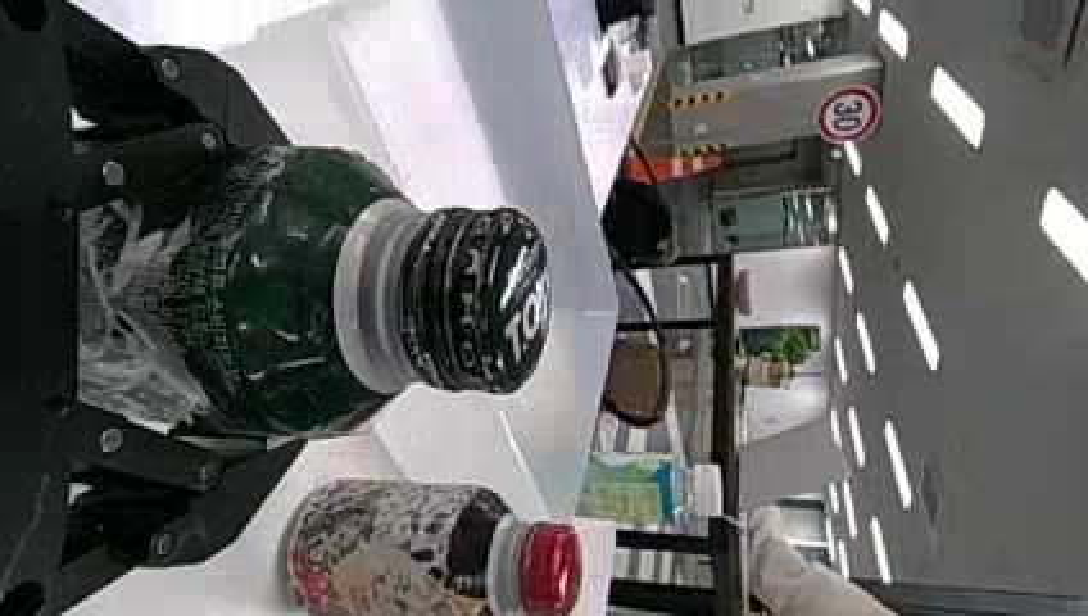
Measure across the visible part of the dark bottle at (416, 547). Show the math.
Real span ≈ 13.6 cm
Opposite edges: (286, 547), (581, 547)
Span in the image = 581 - 286 = 295 px
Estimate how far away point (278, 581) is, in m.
0.26
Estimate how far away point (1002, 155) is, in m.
3.92
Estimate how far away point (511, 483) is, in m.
0.31
